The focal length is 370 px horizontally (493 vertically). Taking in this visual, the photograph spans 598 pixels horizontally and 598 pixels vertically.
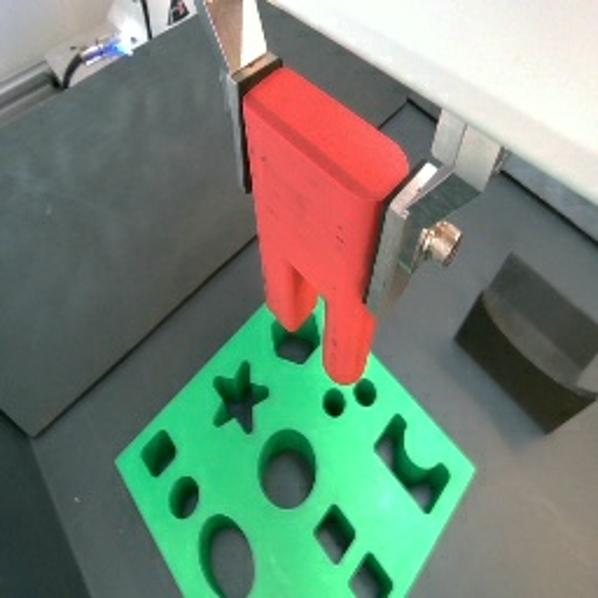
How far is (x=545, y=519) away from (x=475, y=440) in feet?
0.256

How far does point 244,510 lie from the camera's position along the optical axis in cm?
31.0

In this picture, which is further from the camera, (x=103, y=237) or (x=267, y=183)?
(x=103, y=237)

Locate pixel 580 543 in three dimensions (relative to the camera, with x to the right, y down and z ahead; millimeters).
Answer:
(271, 170, 341)

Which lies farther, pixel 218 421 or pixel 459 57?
pixel 218 421

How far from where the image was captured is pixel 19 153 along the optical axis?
1.155 ft

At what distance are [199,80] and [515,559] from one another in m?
0.499

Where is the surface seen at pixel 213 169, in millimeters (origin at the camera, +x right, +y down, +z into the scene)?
(-96, -122, 451)

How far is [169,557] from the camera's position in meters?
0.295

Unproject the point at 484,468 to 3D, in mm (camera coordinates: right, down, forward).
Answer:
(196, 128, 370)

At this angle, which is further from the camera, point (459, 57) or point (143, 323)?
point (143, 323)

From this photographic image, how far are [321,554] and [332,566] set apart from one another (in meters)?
0.011

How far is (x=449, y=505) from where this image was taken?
1.021 ft

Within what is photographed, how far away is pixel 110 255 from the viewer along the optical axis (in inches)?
15.83

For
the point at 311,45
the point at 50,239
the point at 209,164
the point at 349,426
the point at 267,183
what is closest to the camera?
the point at 267,183

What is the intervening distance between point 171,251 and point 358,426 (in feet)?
0.864

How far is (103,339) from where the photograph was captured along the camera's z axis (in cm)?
40.7

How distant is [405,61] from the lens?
0.076 metres

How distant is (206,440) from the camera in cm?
33.5

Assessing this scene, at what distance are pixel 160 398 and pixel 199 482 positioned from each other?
0.368 ft

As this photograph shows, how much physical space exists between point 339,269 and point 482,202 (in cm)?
47.2

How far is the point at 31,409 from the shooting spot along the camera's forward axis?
0.376 meters

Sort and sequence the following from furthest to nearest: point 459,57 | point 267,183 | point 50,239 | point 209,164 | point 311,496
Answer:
point 209,164 > point 50,239 > point 311,496 > point 267,183 > point 459,57
